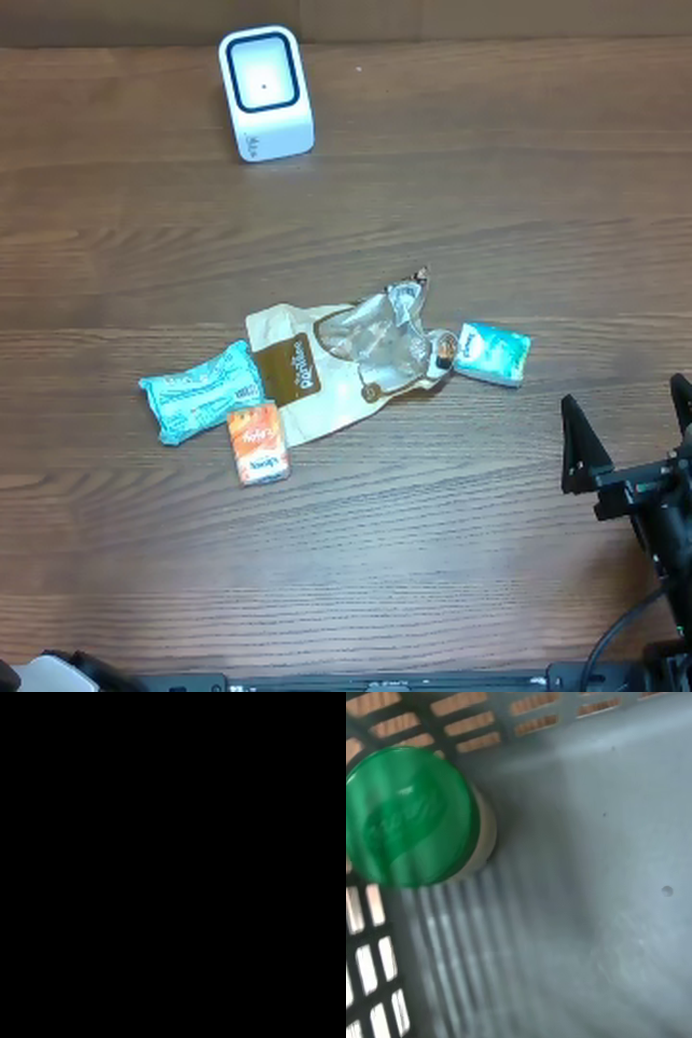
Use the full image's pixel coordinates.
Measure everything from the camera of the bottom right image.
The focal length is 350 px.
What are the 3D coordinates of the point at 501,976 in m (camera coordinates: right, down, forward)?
(-0.012, 0.076, 0.238)

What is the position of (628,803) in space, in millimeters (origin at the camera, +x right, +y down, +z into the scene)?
(70, -39, 230)

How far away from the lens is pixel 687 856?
8.96 inches

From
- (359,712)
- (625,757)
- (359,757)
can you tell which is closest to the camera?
(359,712)

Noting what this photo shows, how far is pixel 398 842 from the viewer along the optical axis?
155 millimetres

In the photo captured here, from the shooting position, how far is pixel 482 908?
23.9cm

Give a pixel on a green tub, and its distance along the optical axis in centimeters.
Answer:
(404, 817), 15.5 centimeters

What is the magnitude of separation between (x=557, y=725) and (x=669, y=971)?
169mm

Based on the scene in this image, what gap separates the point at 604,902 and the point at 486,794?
4.16 inches

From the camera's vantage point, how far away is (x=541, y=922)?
9.27 inches

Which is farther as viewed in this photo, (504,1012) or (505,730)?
(504,1012)

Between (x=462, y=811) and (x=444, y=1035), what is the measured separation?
0.17 m

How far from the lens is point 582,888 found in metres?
0.23

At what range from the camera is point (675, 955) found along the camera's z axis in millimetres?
228

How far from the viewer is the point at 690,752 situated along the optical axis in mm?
227

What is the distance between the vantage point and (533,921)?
0.774ft

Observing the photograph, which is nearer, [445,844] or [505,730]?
[445,844]

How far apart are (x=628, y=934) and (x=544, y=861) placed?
7.1cm
